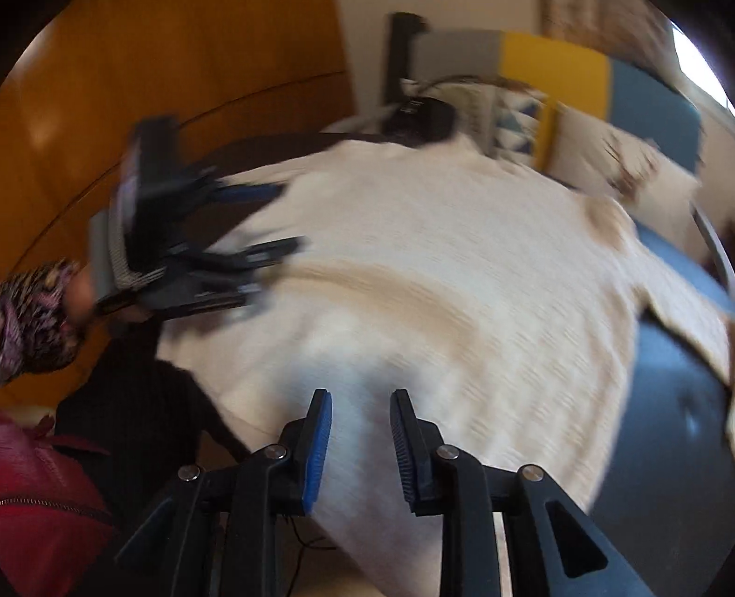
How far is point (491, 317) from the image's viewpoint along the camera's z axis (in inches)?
6.46

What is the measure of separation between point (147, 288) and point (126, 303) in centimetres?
1.8

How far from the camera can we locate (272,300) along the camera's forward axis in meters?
0.204

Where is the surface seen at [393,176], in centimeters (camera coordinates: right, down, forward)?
(3.0, -14.0, 30.9)

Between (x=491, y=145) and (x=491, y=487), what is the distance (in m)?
0.905

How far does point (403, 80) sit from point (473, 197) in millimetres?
904

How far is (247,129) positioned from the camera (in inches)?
38.65

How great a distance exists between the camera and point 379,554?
0.088 meters

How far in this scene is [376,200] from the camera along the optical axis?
27.1cm

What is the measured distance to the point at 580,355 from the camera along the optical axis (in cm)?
13.8

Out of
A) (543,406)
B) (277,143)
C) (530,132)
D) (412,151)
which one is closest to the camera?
(543,406)

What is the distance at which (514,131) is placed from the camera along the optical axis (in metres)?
0.657

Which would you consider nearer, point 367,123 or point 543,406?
point 543,406

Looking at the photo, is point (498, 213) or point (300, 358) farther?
point (498, 213)

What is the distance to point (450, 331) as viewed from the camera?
0.535ft

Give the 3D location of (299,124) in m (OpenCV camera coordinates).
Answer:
(-0.324, -0.860, 1.193)

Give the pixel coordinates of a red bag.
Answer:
(35, 504)

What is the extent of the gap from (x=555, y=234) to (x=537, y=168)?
0.706 m
